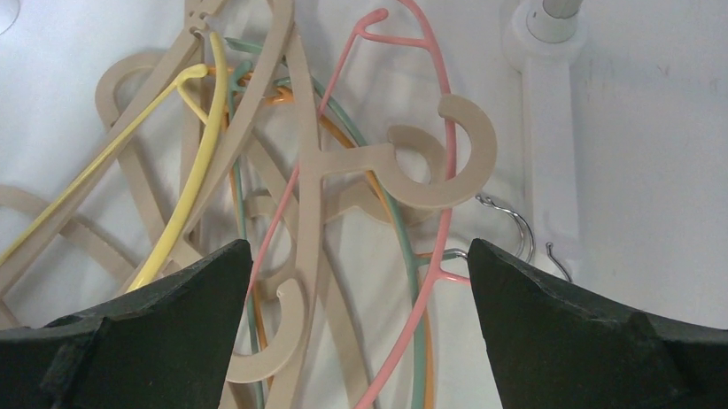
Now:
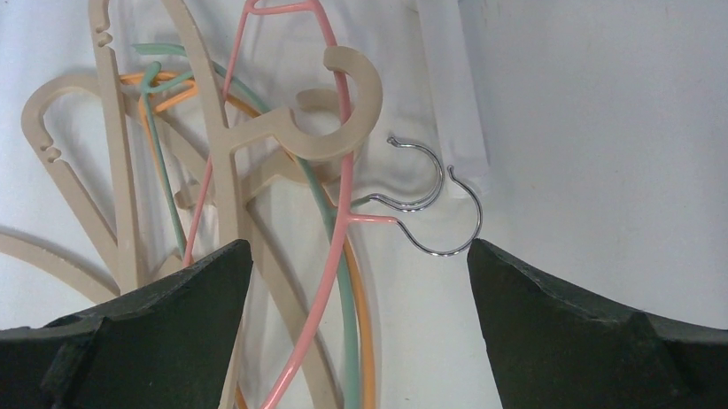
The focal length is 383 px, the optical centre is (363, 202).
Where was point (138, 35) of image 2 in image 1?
[226, 28]
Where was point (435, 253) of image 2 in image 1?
hidden
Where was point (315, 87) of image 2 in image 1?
[409, 123]
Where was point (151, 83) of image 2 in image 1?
[238, 81]
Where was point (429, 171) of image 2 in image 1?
[511, 234]
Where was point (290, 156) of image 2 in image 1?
[377, 192]
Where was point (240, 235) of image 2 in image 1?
[317, 265]
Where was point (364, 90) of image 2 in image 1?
[478, 148]
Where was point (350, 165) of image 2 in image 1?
[448, 219]
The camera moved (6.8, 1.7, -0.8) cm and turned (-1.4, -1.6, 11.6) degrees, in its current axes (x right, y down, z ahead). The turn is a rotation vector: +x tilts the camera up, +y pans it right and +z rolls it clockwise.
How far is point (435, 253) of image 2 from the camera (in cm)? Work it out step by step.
Match in image 1: hidden, so can't triangulate
Estimated depth ≈ 26.2 cm
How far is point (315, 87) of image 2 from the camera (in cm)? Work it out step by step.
Match in image 1: (409, 123)
Lens distortion: small
Without the rotation = (409, 123) rotated by (1.4, 1.6, -11.6) degrees = (402, 104)
Disparity in x = 402 - 315 = 87 px
Pixels from centre = 402 - 363 = 39 px
Depth = (focal length * move right - pixels from centre * move ahead) / disparity = (383 * 6.8 - 39 * (-0.8)) / 87 = (2604.4 - (-31.2)) / 87 = 2635.6 / 87 = 30.3 cm
